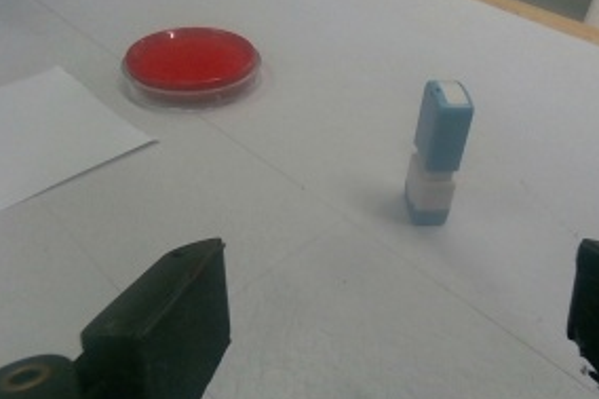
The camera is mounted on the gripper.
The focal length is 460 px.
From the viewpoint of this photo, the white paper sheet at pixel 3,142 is 23.0 centimetres away.
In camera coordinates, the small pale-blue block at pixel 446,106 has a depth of 17.1 centimetres.
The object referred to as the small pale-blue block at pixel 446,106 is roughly 3.6 centimetres long.
